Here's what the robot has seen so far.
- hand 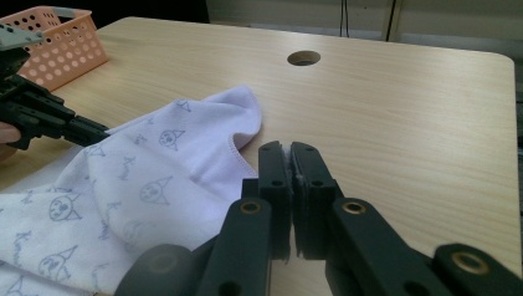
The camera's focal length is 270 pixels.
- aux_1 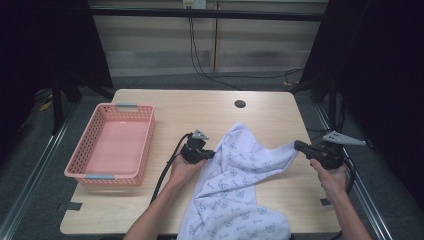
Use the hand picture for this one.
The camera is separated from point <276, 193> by 7.8 cm.
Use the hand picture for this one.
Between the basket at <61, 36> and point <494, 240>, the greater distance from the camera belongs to the basket at <61, 36>.
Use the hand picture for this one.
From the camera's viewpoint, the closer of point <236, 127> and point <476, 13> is point <236, 127>.
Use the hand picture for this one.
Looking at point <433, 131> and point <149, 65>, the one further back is point <149, 65>.
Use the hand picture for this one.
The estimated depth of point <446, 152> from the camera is 23.9 cm.
